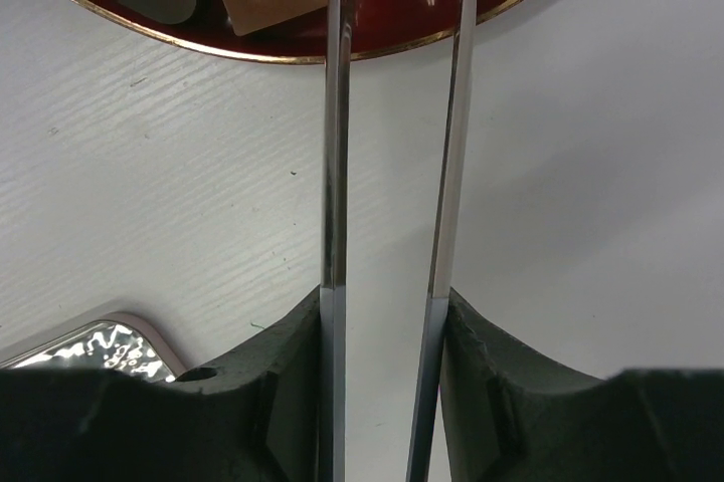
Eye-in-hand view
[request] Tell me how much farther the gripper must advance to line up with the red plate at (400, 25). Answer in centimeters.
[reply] Around 8.3cm
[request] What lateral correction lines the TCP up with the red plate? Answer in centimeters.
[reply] Right by 0.6cm
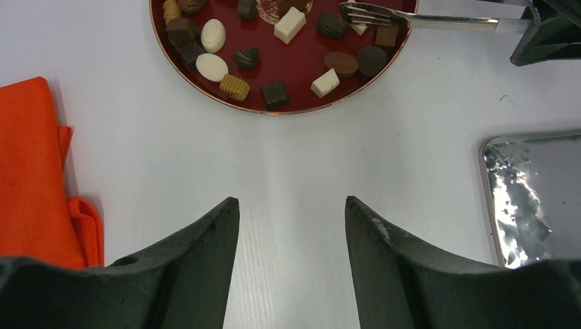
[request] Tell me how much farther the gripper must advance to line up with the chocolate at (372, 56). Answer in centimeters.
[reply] Around 20.9cm
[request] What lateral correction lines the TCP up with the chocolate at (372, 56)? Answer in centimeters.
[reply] Right by 8.6cm
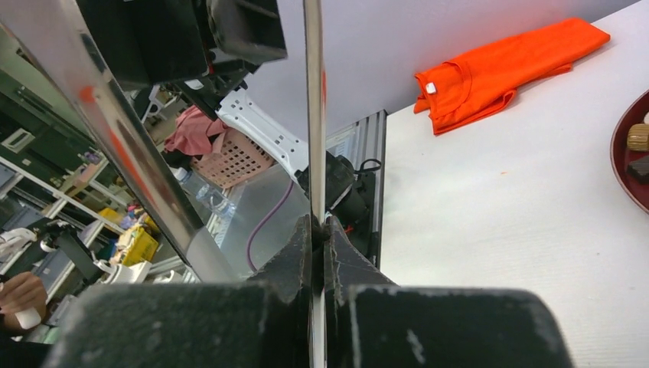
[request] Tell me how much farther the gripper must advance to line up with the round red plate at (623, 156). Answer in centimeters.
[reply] Around 19.2cm
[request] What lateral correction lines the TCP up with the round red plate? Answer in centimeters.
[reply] Right by 36.0cm
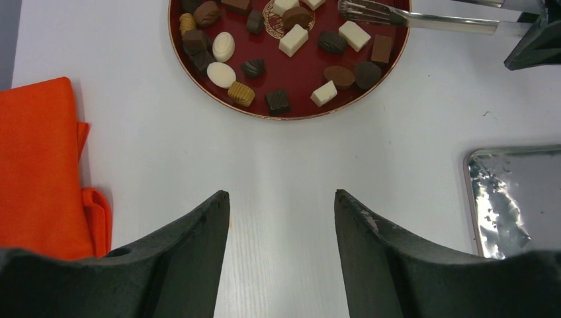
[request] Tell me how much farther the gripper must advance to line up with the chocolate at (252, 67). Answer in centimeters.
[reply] Around 21.8cm
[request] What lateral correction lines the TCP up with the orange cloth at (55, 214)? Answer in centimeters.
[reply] Left by 25.3cm
